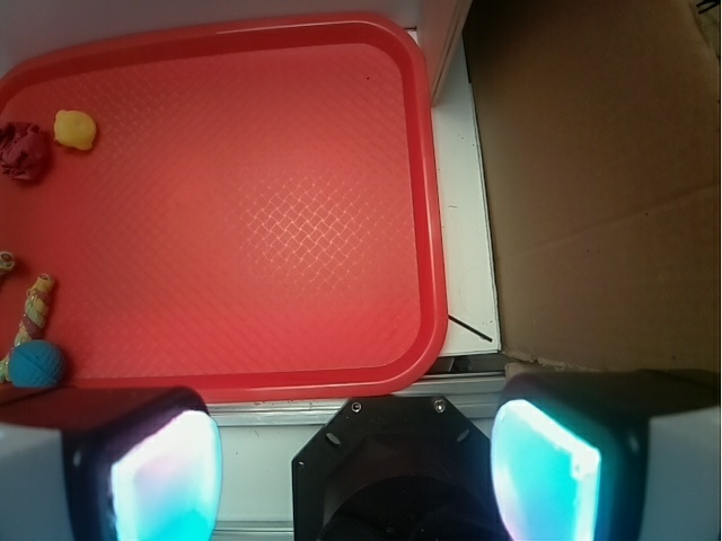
### Compute the depth of the tray located at [261, 224] in camera coordinates. Answer in cm.
approx. 28.6 centimeters

### Estimate the distance from the camera to the spot at pixel [221, 118]. Answer in cm.
approx. 29.3 centimeters

### distance camera the spot at pixel [90, 216]
Answer in cm.
approx. 28.6 centimeters

### Estimate how far from the lens the spot at pixel [160, 158] is. Answer in cm.
approx. 29.0 centimeters

### Quick one: depth of the spot at pixel [59, 357] (cm)?
approx. 26.9 centimeters

### Tell me how far into the scene the spot at pixel [99, 306] sits, measured from the camera. Answer in cm.
approx. 28.0 centimeters

